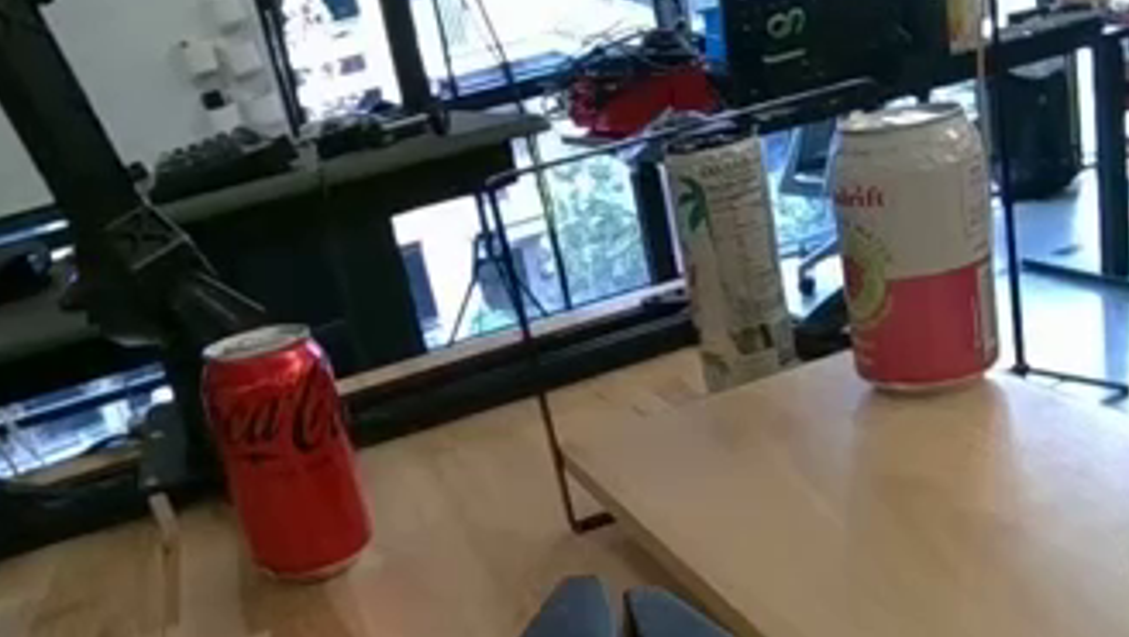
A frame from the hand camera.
**For grasp planning: is the width of the red can located at x=273, y=383 less than 100 mm?**
yes

**with the red can located at x=273, y=383 as reference, is the pink can located at x=906, y=180 up or down in the image**
up

**Looking at the gripper camera image, is the pink can located at x=906, y=180 wider than 100 mm?**
no

**In the photo, does the pink can located at x=906, y=180 lie right or left of the red can located at x=273, y=383?**
right

